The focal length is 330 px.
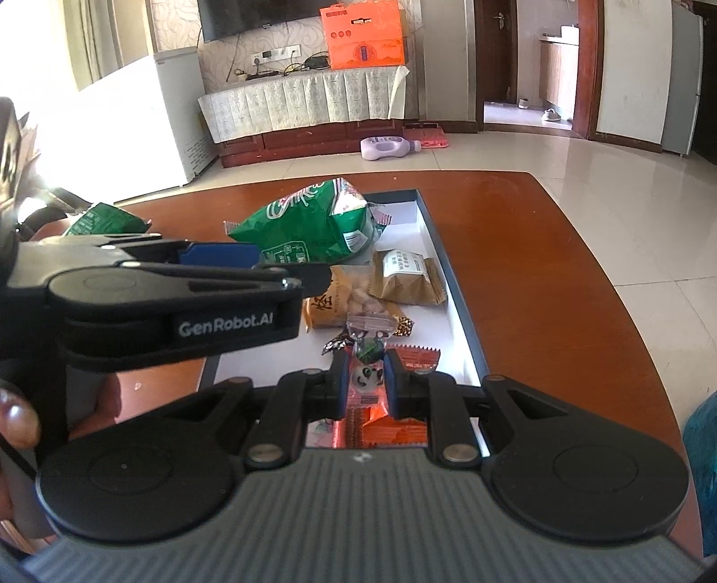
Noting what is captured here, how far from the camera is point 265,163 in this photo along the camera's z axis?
6.153 feet

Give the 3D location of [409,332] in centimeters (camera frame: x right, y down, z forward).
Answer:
(3.1, 4.0, 23.1)

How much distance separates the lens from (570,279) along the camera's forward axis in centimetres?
27.3

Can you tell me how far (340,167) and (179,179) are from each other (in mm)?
996

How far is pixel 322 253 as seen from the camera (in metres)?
0.263

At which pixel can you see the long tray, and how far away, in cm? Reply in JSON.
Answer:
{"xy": [453, 287], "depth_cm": 22.6}

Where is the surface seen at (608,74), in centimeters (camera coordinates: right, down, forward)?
(182.0, -151.1, 163.2)

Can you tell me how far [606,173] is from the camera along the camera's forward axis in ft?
5.076

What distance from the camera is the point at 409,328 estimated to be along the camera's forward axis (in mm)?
232

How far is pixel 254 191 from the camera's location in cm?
47.7

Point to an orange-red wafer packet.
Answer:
(385, 425)

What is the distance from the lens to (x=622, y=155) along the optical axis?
5.844 feet

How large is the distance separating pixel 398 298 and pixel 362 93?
5.457 feet

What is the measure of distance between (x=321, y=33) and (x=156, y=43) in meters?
1.312

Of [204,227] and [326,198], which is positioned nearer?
[326,198]

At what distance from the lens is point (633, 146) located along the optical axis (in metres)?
1.950

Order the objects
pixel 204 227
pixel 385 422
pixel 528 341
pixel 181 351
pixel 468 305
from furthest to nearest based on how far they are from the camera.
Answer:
pixel 204 227 → pixel 468 305 → pixel 528 341 → pixel 385 422 → pixel 181 351

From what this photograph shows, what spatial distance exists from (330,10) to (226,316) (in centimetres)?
180.1

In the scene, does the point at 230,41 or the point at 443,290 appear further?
the point at 230,41
